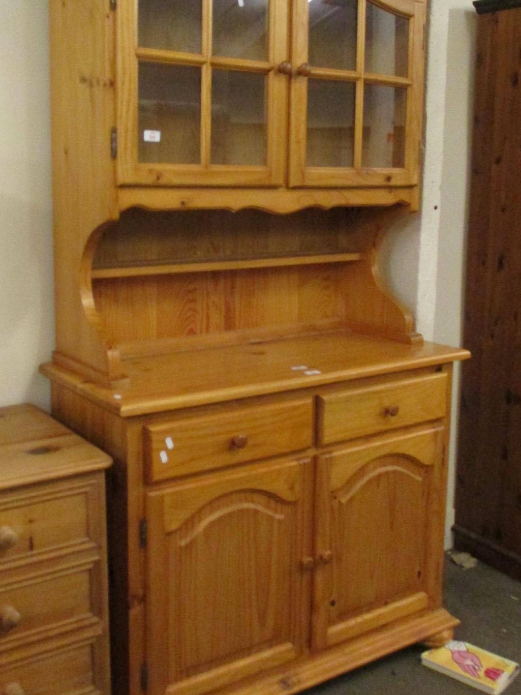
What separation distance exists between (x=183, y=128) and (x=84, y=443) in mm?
736

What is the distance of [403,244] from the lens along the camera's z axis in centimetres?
239

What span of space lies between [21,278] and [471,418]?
1675 mm

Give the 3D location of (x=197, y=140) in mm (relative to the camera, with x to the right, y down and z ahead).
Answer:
(-144, -472, 1748)

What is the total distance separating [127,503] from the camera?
1.68 meters

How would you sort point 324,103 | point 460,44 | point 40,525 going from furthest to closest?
1. point 460,44
2. point 324,103
3. point 40,525

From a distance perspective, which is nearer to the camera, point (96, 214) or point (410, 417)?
point (96, 214)

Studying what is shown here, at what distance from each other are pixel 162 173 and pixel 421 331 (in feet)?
3.42

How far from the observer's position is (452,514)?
294 cm

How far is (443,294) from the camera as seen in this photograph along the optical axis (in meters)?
2.74

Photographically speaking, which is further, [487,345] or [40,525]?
[487,345]

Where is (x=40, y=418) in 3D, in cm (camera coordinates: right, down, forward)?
(-53, 17, 187)

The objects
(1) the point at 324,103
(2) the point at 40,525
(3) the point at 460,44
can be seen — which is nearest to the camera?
(2) the point at 40,525

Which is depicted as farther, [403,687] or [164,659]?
[403,687]

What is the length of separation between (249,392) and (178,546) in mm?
375

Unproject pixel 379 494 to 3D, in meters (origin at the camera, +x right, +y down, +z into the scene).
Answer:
(0.31, 0.39, 2.11)

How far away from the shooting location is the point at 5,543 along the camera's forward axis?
4.98 ft

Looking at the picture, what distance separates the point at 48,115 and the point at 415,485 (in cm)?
139

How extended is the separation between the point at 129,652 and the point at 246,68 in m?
1.34

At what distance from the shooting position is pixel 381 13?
201 cm

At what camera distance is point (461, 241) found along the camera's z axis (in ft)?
9.01

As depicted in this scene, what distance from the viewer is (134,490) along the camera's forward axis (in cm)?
168

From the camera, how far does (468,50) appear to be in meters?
2.63
